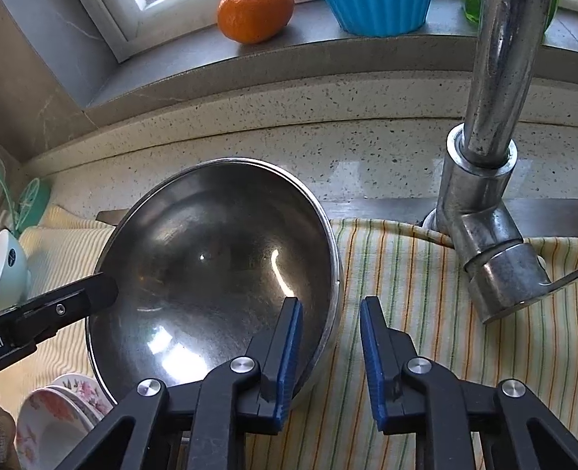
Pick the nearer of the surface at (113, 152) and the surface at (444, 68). The surface at (444, 68).
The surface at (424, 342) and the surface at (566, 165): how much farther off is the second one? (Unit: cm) 4.1 centimeters.
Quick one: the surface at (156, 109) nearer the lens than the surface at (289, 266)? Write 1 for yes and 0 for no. 0
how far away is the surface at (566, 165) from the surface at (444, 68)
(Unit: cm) 14.7 centimeters.
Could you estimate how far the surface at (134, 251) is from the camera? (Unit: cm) 17.6 centimeters.
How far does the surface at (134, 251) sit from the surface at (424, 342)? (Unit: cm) 17.8 centimeters.
